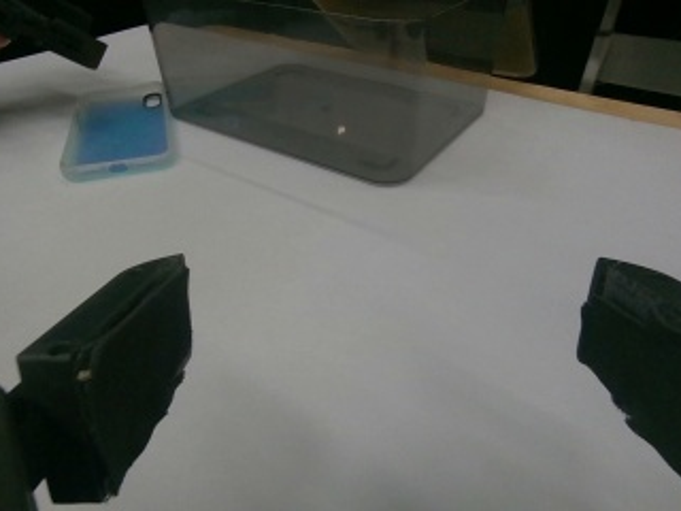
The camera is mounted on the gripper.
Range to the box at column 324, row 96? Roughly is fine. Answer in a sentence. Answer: Its depth is about 11 inches.
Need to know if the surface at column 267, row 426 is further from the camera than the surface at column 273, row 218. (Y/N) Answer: N
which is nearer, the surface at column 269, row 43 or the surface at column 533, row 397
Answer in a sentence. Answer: It looks like the surface at column 533, row 397 is nearer.
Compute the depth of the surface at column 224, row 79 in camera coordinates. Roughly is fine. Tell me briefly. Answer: Depth: 13 inches.
